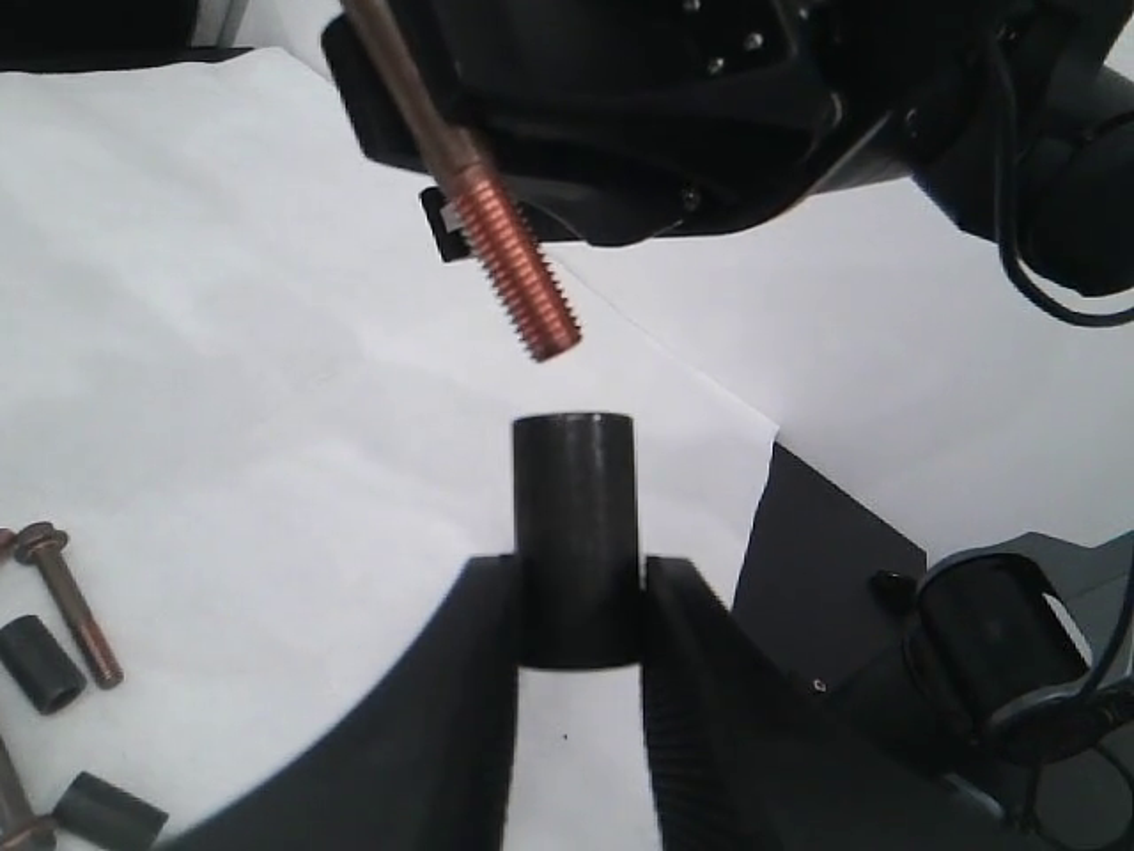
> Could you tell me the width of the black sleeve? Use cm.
1.7 centimetres
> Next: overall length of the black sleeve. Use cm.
3.4 centimetres
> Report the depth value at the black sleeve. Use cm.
11.7 centimetres
